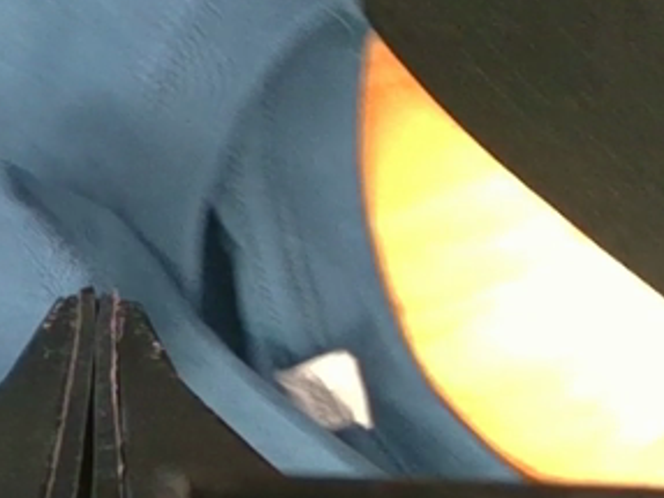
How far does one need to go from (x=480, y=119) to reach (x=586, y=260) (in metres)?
0.035

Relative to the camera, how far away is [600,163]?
0.599ft

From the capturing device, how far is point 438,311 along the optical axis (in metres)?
0.209

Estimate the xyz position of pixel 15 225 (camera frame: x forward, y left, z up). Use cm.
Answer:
(20.9, 6.8, 0.5)

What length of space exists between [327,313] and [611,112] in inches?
2.52

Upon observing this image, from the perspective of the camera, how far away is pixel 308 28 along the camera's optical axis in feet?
0.605

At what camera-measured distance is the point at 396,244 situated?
20.6 cm

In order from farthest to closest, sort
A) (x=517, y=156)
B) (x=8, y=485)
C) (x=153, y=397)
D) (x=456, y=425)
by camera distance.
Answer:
(x=456, y=425)
(x=517, y=156)
(x=153, y=397)
(x=8, y=485)

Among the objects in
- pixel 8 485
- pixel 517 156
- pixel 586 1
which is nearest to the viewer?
pixel 8 485

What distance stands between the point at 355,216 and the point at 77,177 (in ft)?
0.191

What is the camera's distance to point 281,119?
19.1 cm

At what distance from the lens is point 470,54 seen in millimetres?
180

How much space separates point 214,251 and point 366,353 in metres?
0.036

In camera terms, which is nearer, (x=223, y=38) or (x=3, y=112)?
(x=223, y=38)

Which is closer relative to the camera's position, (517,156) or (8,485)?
(8,485)

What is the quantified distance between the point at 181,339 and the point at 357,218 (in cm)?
4.2

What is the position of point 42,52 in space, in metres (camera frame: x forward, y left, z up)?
(0.197, 0.059, 0.041)

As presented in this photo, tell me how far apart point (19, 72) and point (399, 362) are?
0.098 m

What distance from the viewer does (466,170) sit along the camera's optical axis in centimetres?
20.1

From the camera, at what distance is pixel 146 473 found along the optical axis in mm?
81

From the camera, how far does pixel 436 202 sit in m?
0.203

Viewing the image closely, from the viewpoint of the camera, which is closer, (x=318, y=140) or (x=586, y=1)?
(x=586, y=1)

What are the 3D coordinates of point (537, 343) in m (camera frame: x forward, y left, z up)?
(0.208, -0.038, -0.018)
